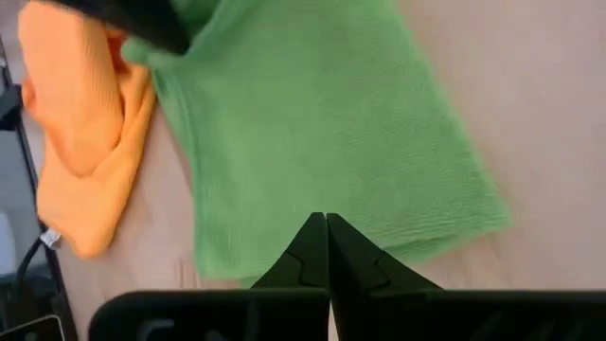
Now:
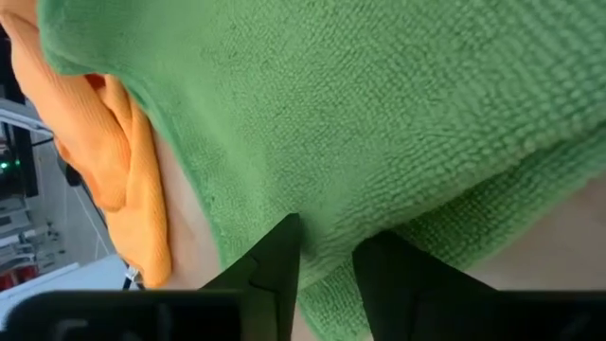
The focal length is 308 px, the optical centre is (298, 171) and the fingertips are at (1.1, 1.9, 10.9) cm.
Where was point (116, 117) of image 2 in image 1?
[123, 104]
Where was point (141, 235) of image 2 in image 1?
[91, 207]
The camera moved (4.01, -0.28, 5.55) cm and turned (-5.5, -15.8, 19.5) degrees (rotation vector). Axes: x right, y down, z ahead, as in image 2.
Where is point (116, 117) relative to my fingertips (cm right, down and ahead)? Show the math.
In image 1: (123, 104)
Lens distortion: small
Corrected for the turn = (123, 104) rotated by (5.5, 15.8, -19.5) degrees = (204, 126)
Shift in x = 204 - 116 = 88 px
Pixels from centre = 204 - 298 = -94 px
Depth = (focal length * move right - pixels from centre * move ahead) / shift = (308 * 4.01 - (-94) * 5.55) / 88 = (1235.08 - (-521.7)) / 88 = 1756.78 / 88 = 20.0 cm
Right of the camera = (x - centre x) * depth / focal length = (116 - 298) * 20.0 / 308 = -11.8 cm
Down from the camera = (y - centre y) * depth / focal length = (117 - 171) * 20.0 / 308 = -3.5 cm
From the fingertips = (right, down, depth) - fingertips = (-11.8, -3.5, 20.0) - (1.1, 1.9, 10.9) = (-12.9, -5.4, 9.1) cm
Between the fingers? no
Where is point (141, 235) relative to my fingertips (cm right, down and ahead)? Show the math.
In image 1: (91, 207)
Lens distortion: small
Corrected for the turn = (91, 207) rotated by (5.5, 15.8, -19.5) degrees = (213, 220)
Shift in x = 213 - 141 = 72 px
Pixels from centre = 213 - 298 = -85 px
Depth = (focal length * move right - pixels from centre * move ahead) / shift = (308 * 4.01 - (-85) * 5.55) / 72 = (1235.08 - (-471.75)) / 72 = 1706.83 / 72 = 23.7 cm
Right of the camera ≈ -12.2 cm
Down from the camera ≈ 4.9 cm
From the fingertips = (right, down, depth) - fingertips = (-12.2, 4.9, 23.7) - (1.1, 1.9, 10.9) = (-13.3, 3.0, 12.8) cm
Between the fingers? no
